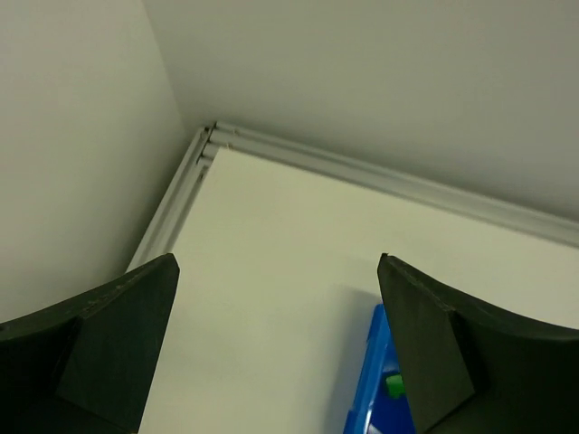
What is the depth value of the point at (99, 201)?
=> It's 45.9 cm away.
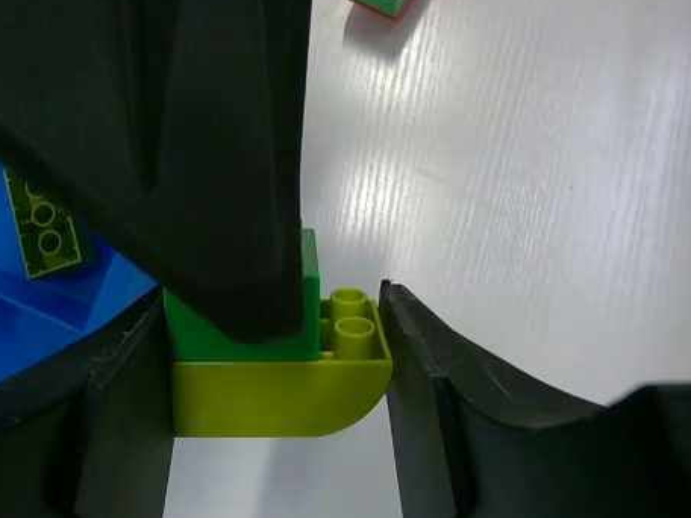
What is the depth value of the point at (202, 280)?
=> It's 9.1 cm away.
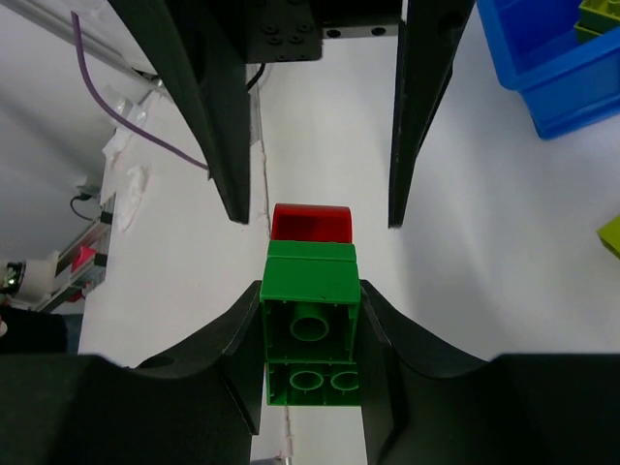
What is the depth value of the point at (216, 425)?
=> It's 6.7 cm away.
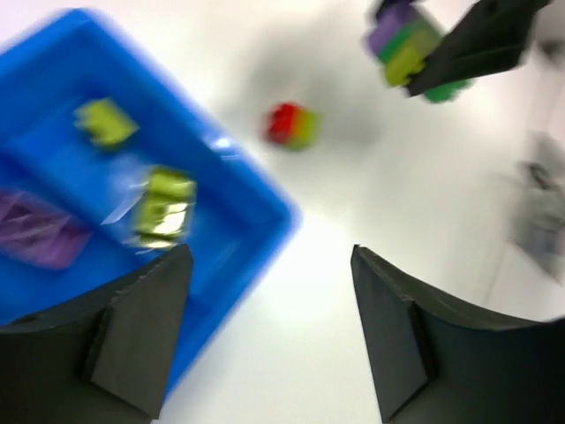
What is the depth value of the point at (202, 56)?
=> It's 33.0 cm away.
